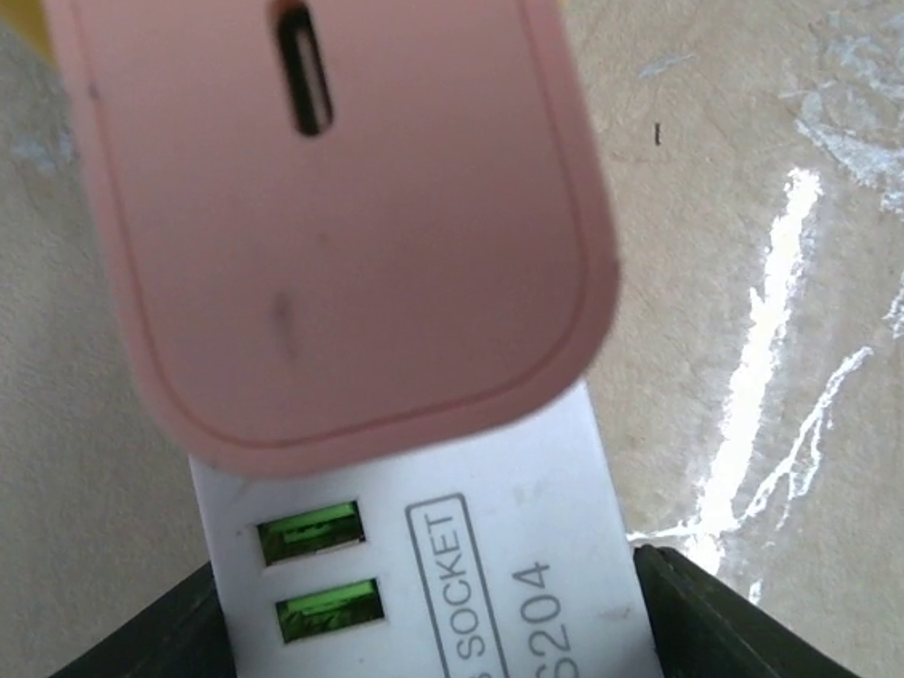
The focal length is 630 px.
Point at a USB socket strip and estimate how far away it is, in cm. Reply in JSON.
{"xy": [439, 595], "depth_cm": 7.2}
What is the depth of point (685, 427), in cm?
10.4
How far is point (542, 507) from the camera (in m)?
0.074
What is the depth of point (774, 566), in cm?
10.2
